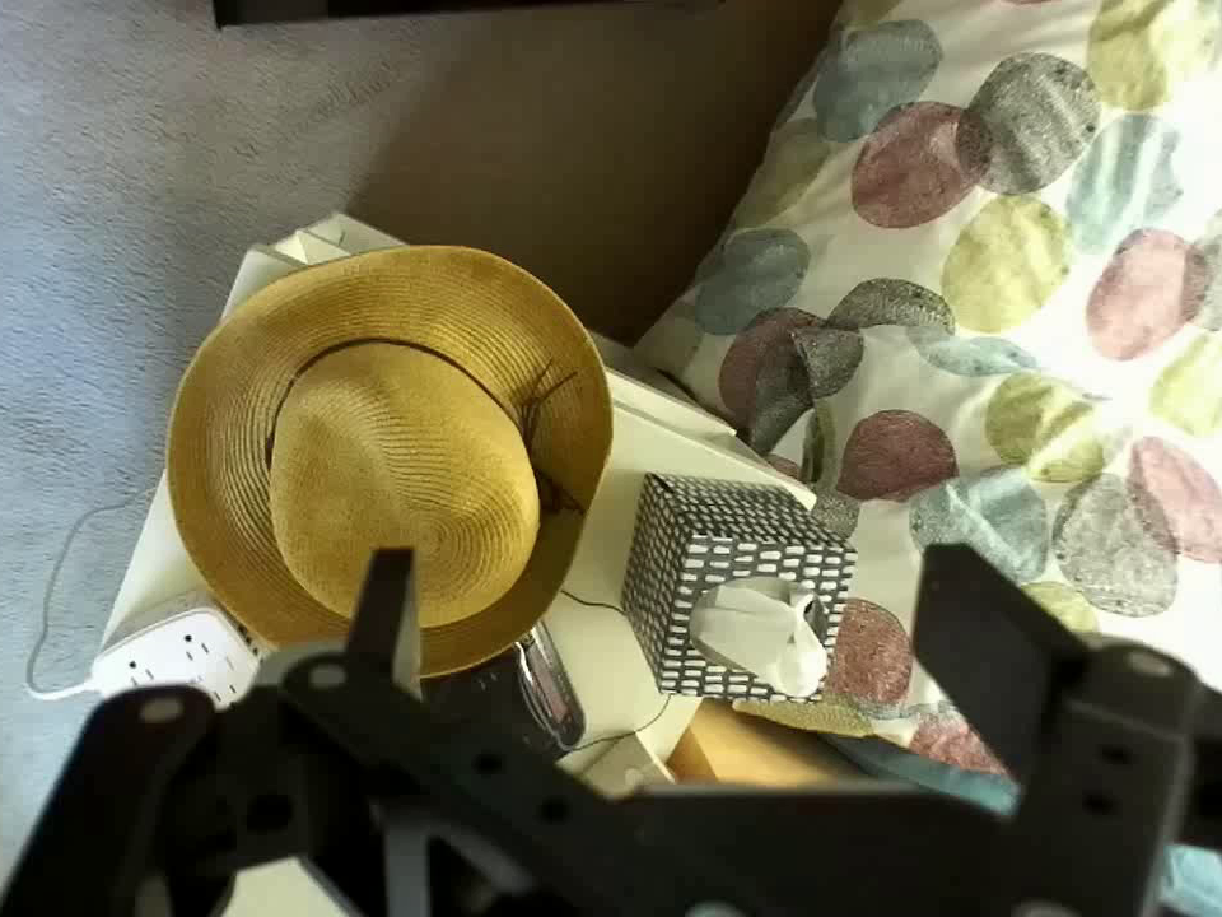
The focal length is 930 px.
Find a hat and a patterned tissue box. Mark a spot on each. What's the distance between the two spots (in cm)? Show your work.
Hat: pixel (392, 418), depth ≈ 56.4 cm
Patterned tissue box: pixel (726, 530), depth ≈ 58.9 cm
Offset in the image plane ≈ 21.9 cm
Depth offset = 58.9 - 56.4 = 2.5 cm
Distance = √(offset in the image plane² + depth offset²) = √(21.9² + 2.5²) = 22.0 cm
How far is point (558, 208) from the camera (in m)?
1.312
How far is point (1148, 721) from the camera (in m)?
0.101
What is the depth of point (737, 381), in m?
1.045
